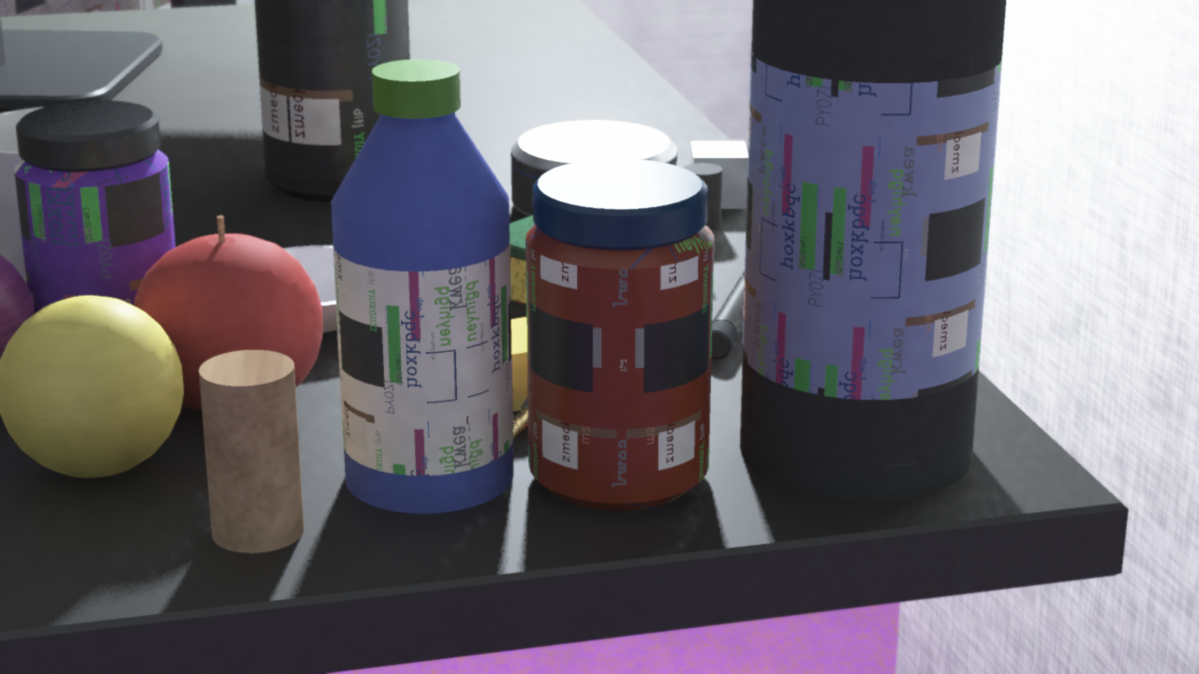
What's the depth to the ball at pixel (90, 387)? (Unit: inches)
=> 28.1in
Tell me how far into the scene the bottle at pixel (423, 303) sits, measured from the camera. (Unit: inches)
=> 27.4in
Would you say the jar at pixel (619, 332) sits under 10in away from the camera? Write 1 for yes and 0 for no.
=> 0
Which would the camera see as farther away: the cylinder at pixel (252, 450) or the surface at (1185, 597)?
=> the surface at (1185, 597)
